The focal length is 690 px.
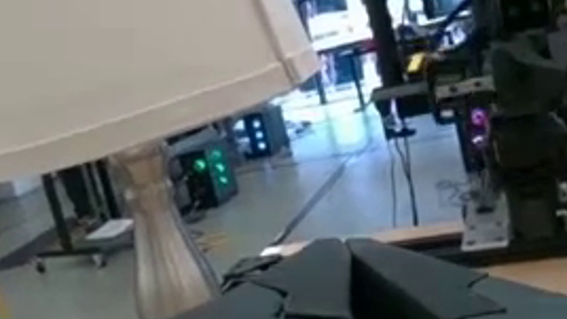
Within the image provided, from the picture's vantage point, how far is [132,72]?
0.330 meters

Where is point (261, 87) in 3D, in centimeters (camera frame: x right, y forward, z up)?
(-1.2, 35.8, 3.8)

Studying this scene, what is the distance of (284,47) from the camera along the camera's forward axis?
14.67 inches

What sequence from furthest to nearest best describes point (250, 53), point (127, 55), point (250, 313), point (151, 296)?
1. point (151, 296)
2. point (250, 53)
3. point (127, 55)
4. point (250, 313)

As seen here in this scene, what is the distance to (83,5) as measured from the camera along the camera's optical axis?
324mm

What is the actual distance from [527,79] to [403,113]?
85.8 centimetres

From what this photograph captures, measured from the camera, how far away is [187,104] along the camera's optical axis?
0.335 m

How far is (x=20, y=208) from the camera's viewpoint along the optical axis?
6082 millimetres

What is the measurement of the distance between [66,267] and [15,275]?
1.376ft

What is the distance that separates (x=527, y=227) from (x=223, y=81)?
0.510 metres

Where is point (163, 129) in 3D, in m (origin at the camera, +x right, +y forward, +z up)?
(-0.058, 0.331, 0.014)

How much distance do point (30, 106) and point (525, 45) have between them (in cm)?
39.3

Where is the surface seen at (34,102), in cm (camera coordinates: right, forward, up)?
(-11.9, 32.6, 2.7)

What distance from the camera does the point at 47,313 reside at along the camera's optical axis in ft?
12.087

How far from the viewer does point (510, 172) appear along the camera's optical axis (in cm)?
73.8

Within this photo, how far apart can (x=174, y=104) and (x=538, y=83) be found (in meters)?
0.317

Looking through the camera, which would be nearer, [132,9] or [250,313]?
[250,313]

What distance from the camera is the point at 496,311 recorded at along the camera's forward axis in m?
0.069

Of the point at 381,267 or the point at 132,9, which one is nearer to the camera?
the point at 381,267

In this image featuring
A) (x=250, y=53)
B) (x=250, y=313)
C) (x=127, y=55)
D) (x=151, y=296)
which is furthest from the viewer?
(x=151, y=296)

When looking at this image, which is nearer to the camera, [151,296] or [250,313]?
[250,313]

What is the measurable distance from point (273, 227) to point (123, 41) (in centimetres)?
344.2

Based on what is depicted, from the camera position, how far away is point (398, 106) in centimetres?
138.6
